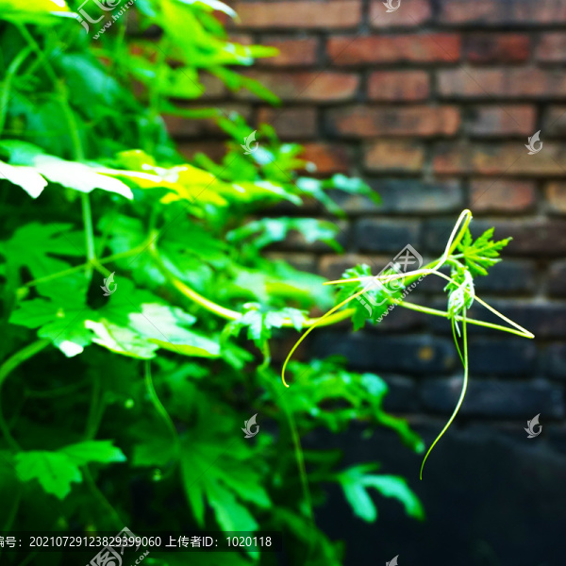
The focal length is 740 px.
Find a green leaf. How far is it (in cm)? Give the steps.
Pixel: (63, 464)
Opposite edges: (16, 475), (120, 451)
Span in pixels = √((120 − 16)² + (475 − 451)²) = 107 px
Actual span ≈ 9.1 cm
Distance from the camera = focal length × actual span / span in pixels = 740 × 9.1 / 107 = 62.9 cm
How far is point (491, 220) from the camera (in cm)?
122.0
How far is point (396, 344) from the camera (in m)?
1.23
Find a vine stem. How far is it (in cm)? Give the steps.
Pixel: (216, 307)
Opposite edges: (158, 269), (346, 318)
Span in pixels = √((346 − 158)² + (318 − 269)²) = 194 px
Actual span ≈ 18.0 cm
Distance from the camera = focal length × actual span / span in pixels = 740 × 18.0 / 194 = 68.7 cm
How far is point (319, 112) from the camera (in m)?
1.26
